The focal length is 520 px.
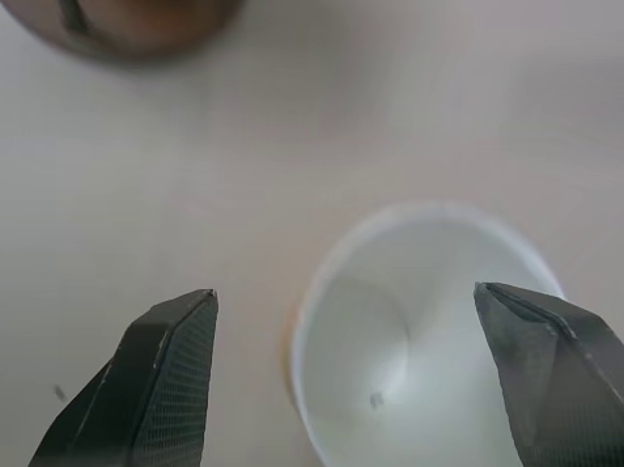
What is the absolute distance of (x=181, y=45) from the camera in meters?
0.207

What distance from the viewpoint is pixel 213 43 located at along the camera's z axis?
211 mm

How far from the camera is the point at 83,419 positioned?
6.1 cm

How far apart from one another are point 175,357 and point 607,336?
0.061 m

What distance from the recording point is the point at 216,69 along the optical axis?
21.1 cm

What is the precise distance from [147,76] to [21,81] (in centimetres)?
4.6

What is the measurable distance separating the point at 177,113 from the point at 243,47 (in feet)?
0.130

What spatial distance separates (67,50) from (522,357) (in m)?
0.195

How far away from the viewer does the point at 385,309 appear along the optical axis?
0.199 meters

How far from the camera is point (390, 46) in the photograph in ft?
0.774

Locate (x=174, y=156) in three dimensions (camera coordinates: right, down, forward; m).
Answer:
(-0.054, -0.030, 0.204)

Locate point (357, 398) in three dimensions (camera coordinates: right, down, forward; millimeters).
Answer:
(17, 60, 184)

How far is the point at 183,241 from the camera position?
0.200 m

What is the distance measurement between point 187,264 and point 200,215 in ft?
0.066

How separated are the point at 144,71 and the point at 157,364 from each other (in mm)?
165

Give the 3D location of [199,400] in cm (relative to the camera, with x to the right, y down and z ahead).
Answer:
(-1.9, 2.8, 8.4)

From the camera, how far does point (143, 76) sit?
204 millimetres

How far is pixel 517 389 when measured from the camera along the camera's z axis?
3.27 inches
